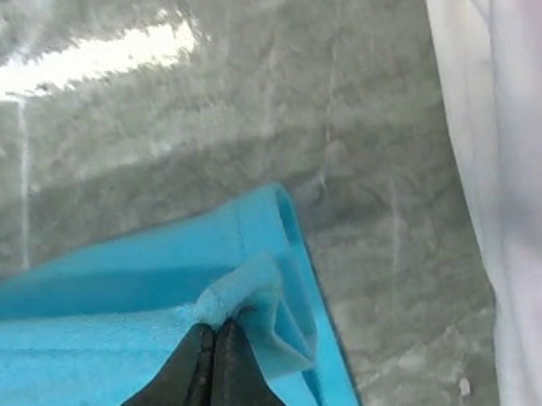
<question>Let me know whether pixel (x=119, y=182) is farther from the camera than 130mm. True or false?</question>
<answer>True</answer>
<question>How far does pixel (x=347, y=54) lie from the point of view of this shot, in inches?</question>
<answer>About 8in</answer>
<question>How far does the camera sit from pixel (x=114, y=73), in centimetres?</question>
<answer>About 21cm</answer>
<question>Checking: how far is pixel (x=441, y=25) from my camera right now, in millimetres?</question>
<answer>About 193mm</answer>
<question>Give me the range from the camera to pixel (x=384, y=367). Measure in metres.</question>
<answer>About 0.22m</answer>
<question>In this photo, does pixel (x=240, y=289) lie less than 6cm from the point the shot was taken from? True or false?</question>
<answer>False</answer>
